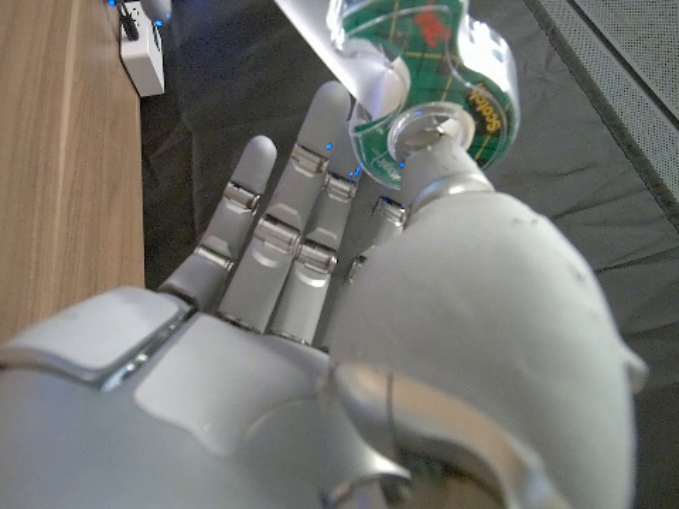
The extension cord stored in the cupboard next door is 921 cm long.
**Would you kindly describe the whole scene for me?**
A silvery-grey robotic hand with jointed fingers reaches forward, with its thumb at a clear and green tartan Scotch tape dispenser. Dark, creased fabric lies behind it, with a wood-grain surface on the left and a grey mesh-like panel at the upper right. A small white box with a black plug or cable is near the upper left corner.

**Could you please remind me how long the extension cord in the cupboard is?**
921 cm

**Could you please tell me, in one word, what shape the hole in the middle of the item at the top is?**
Round

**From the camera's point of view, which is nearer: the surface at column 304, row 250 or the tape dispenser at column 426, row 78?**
The tape dispenser at column 426, row 78.

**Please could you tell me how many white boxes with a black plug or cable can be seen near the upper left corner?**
Just one

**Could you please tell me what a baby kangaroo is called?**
A baby kangaroo is called a joey.

